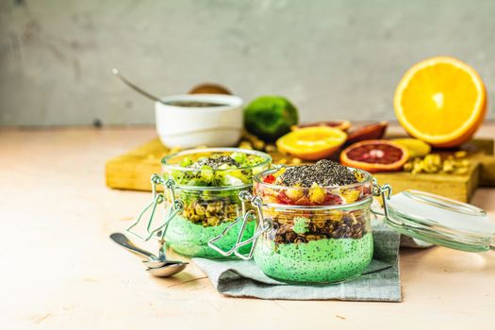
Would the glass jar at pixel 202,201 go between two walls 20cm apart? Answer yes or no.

yes

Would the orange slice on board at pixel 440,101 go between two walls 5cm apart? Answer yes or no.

no

